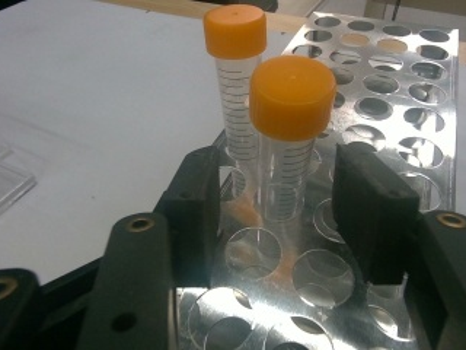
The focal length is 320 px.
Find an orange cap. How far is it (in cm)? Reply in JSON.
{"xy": [235, 22], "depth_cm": 10.0}
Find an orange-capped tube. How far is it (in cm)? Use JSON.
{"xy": [291, 80], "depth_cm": 7.5}
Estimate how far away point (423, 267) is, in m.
0.070
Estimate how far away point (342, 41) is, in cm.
20.6
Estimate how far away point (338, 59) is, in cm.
19.1
